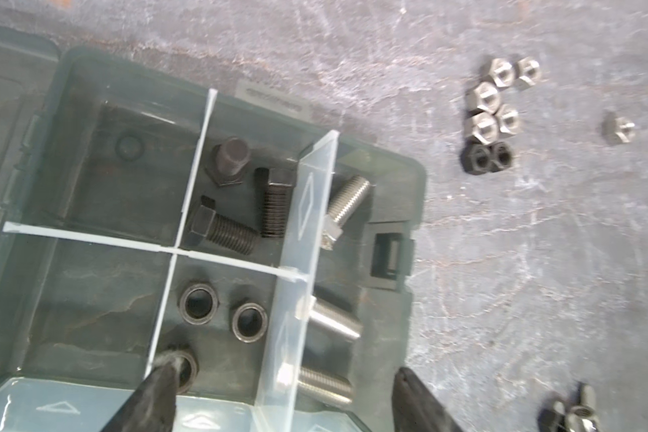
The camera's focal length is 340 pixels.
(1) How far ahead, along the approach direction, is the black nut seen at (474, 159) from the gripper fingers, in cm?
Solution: 18.6 cm
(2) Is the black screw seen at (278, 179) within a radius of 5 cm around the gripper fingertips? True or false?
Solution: false
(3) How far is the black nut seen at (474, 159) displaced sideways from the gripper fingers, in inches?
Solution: right by 6.1 in
